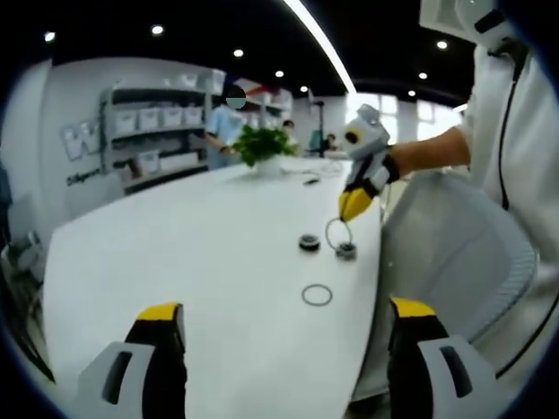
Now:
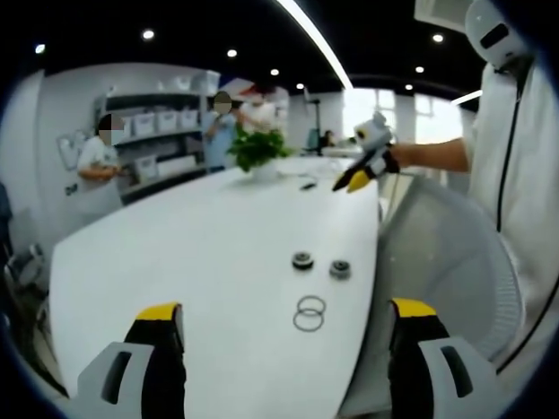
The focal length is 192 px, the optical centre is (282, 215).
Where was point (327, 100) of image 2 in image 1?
[331, 104]
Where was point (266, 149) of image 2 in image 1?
[272, 144]
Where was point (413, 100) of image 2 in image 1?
[415, 106]
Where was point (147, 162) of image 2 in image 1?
[150, 157]
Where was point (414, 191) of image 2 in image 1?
[415, 183]
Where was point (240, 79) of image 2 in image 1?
[245, 79]
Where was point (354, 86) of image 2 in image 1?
[358, 91]
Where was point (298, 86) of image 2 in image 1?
[302, 89]
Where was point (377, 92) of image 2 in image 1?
[380, 98]
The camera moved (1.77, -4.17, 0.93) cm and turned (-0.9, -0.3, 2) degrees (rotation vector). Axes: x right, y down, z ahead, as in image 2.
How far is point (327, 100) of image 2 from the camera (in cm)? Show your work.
Same point in image 1: (331, 104)
Lens distortion: too large to triangulate
Estimated depth ≈ 465.0 cm
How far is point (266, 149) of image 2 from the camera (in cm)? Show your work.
Same point in image 1: (272, 144)
Lens distortion: small
With the camera's turn undone = (272, 144) rotated by (0.9, 0.3, -2) degrees = (270, 141)
Parallax in y = 141 − 149 = -8 px, too small to triangulate
Estimated depth ≈ 94.1 cm
